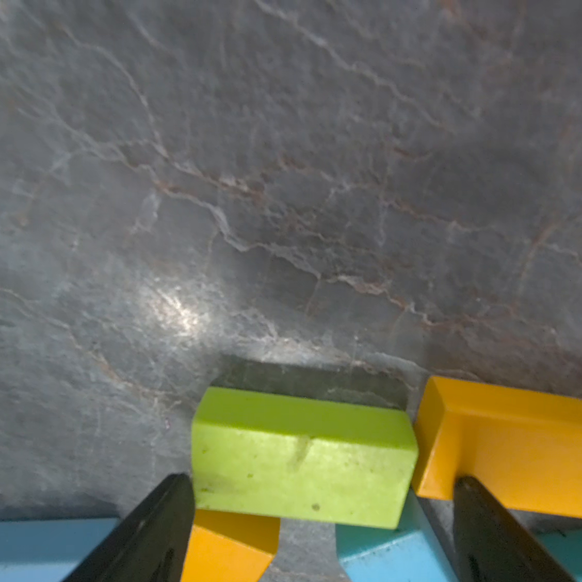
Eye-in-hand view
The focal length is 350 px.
[request] how far left-right is the lime-green block seen at (301,461) relative to the hand
[reply] left 0.5 cm
[request] In a straight line, how far is the long yellow block seen at (580,461) from the fingertips?
[reply] 7.0 cm
[request] Quick one: depth of the lime-green block seen at (301,461)?
[reply] 9.2 cm
[request] tell me up or down in the wrist image to point at the lime-green block seen at (301,461)
[reply] up
